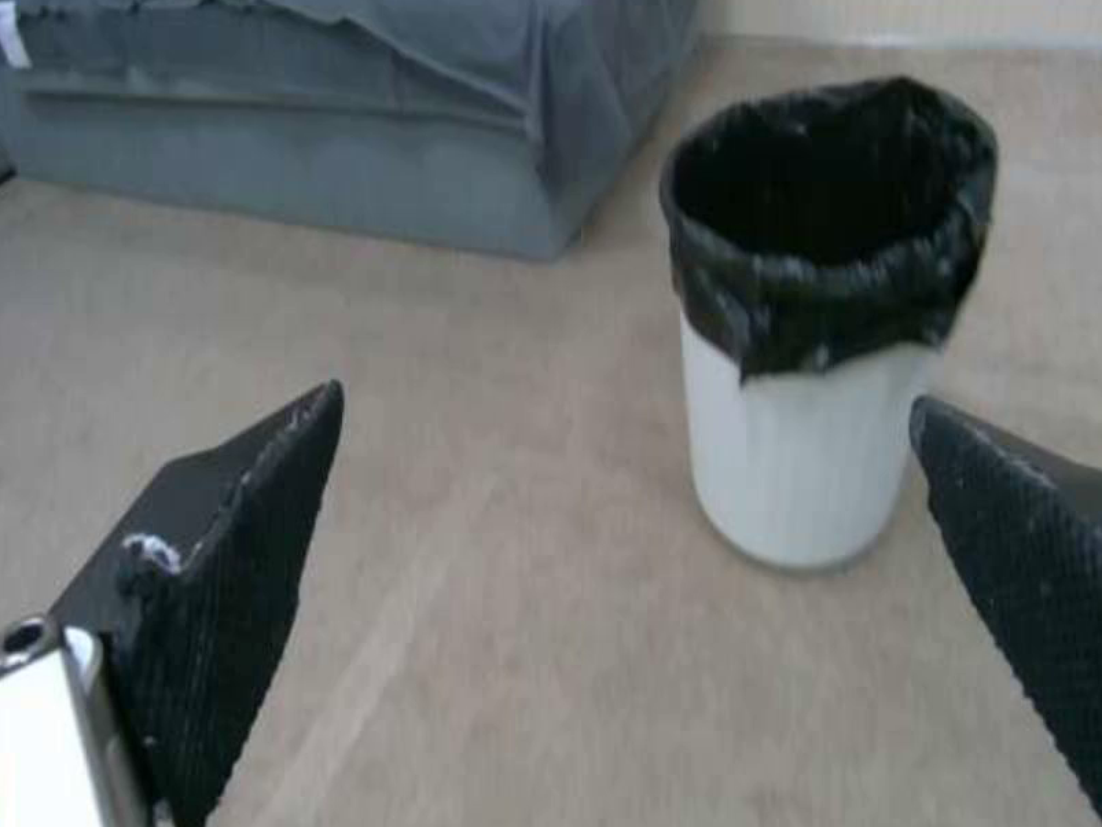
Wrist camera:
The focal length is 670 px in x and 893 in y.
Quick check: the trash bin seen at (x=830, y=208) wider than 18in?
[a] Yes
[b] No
[b]
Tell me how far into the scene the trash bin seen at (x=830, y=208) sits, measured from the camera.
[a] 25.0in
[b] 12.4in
[a]
